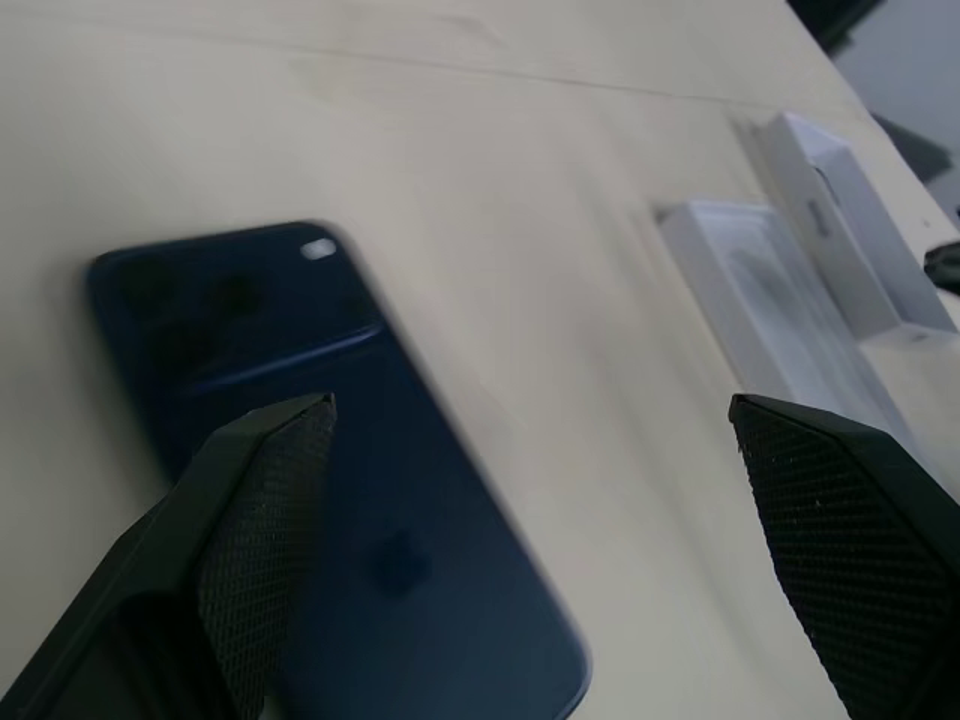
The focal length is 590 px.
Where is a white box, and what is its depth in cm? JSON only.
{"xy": [911, 314], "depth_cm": 40.1}
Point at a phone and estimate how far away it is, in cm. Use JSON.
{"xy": [228, 330], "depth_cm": 15.0}
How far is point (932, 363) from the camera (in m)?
0.422
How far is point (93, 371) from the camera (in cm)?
13.7
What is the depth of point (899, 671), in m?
0.062
